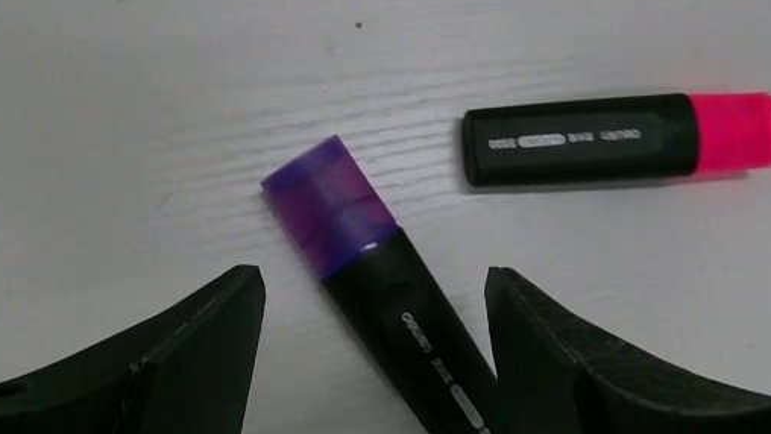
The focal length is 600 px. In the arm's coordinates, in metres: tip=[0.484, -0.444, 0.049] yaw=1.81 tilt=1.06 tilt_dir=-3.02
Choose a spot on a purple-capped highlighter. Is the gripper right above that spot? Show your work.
Purple-capped highlighter: at (363, 257)
Going straight down, the gripper lands at: (364, 280)
Offset right in the image ≈ 0.000 m
Offset up in the image ≈ 0.006 m
Image right, in the arm's axes = (cos(yaw), sin(yaw)) = (cos(1.81), sin(1.81)) = (-0.237, 0.972)
Image up, in the arm's axes = (-sin(yaw), cos(yaw)) = (-0.972, -0.237)
Move = offset right × image right + offset up × image up = 0.000 × (-0.237, 0.972) + 0.006 × (-0.972, -0.237) = (-0.006, -0.001) m
Goal = tip + move = (0.484, -0.444) + (-0.006, -0.001) = (0.478, -0.445) m
Distance to move = √((-0.006)² + (-0.001)²) = 0.006 m
Lined up (within 0.02 m)? 0.006 < 0.02, so yes
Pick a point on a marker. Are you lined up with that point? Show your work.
Marker: at (670, 135)
Going straight down, the gripper lands at: (364, 280)
Offset right in the image ≈ 0.095 m
Offset up in the image ≈ 0.044 m
Image right, in the arm's axes = (cos(yaw), sin(yaw)) = (cos(1.81), sin(1.81)) = (-0.237, 0.972)
Image up, in the arm's axes = (-sin(yaw), cos(yaw)) = (-0.972, -0.237)
Move = offset right × image right + offset up × image up = 0.095 × (-0.237, 0.972) + 0.044 × (-0.972, -0.237) = (-0.065, 0.082) m
Goal = tip + move = (0.484, -0.444) + (-0.065, 0.082) = (0.419, -0.362) m
Distance to move = √((-0.065)² + 0.082²) = 0.105 m
Lined up (within 0.02 m)? 0.105 ≥ 0.02, so no
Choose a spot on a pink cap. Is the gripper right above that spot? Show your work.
Pink cap: at (741, 125)
Going straight down, the gripper lands at: (364, 280)
Offset right in the image ≈ 0.121 m
Offset up in the image ≈ 0.049 m
Image right, in the arm's axes = (cos(yaw), sin(yaw)) = (cos(1.81), sin(1.81)) = (-0.237, 0.972)
Image up, in the arm's axes = (-sin(yaw), cos(yaw)) = (-0.972, -0.237)
Move = offset right × image right + offset up × image up = 0.121 × (-0.237, 0.972) + 0.049 × (-0.972, -0.237) = (-0.076, 0.106) m
Goal = tip + move = (0.484, -0.444) + (-0.076, 0.106) = (0.408, -0.338) m
Distance to move = √((-0.076)² + 0.106²) = 0.130 m
Lined up (within 0.02 m)? 0.130 ≥ 0.02, so no
